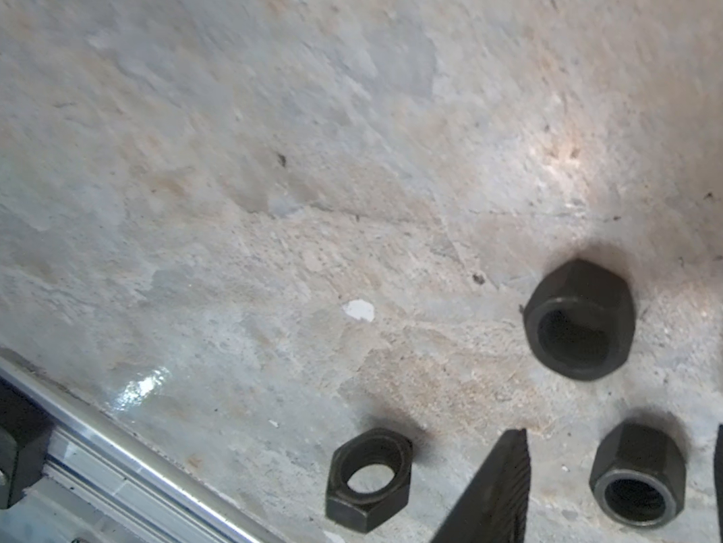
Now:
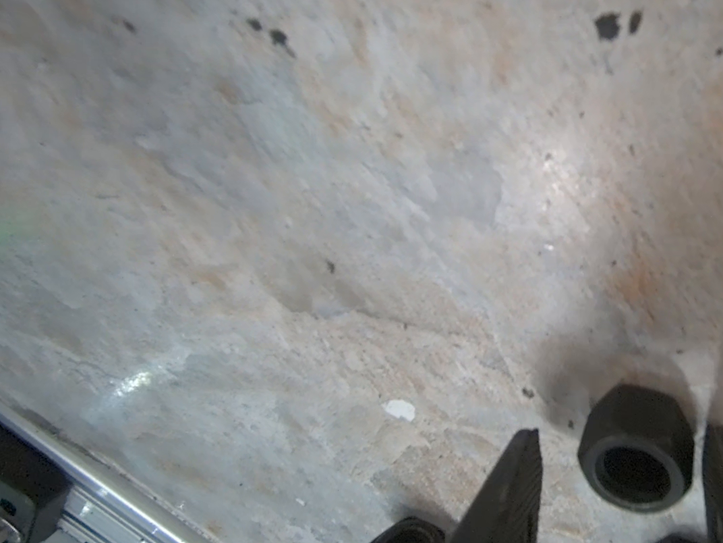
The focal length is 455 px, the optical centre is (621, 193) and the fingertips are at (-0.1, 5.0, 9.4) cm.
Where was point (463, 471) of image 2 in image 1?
[425, 372]
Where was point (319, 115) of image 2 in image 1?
out of view
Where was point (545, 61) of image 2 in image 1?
out of view
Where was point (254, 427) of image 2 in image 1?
[223, 345]
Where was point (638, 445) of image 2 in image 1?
[576, 312]
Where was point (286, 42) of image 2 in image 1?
out of view
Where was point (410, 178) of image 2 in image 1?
[349, 55]
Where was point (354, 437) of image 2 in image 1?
[319, 346]
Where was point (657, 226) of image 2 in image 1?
[584, 84]
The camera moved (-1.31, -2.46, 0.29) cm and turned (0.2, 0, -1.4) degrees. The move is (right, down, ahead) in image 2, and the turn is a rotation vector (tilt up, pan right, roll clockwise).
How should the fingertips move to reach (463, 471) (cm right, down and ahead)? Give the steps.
In image 1: (425, 372)
Lens distortion: small
With the camera's turn undone = (425, 372) rotated by (-0.2, 0, 1.4) degrees = (420, 369)
Disparity in y = 369 - 471 = -102 px
Pixels from centre = 369 - 193 = 176 px
Depth = (focal length × move down - pixels from centre × move ahead) / disparity = (455 × (-2.46) - 176 × 0.29) / (-102) = (-1119.3 - 51.04) / (-102) = -1170.34 / (-102) = 11.5 cm
Right of the camera ≈ -4.0 cm
Down from the camera ≈ 6.5 cm
From the fingertips = (right, down, depth) - fingertips = (-4.0, 6.5, 11.5) - (-0.1, 5.0, 9.4) = (-3.9, 1.5, 2.1) cm
Would closing now pinch that exact spot? no
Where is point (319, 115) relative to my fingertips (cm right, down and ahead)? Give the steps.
In image 1: out of view, so can't triangulate
Estimated depth ≈ 8.9 cm
Right of the camera = (x - centre x) × depth / focal length = (319 - 621) × 8.9 / 455 = -5.9 cm
Down from the camera = (y - centre y) × depth / focal length = (115 - 193) × 8.9 / 455 = -1.5 cm
From the fingertips = (right, down, depth) - fingertips = (-5.9, -1.5, 8.9) - (-0.1, 5.0, 9.4) = (-5.8, -6.5, -0.5) cm
Would closing now pinch that exact spot? no
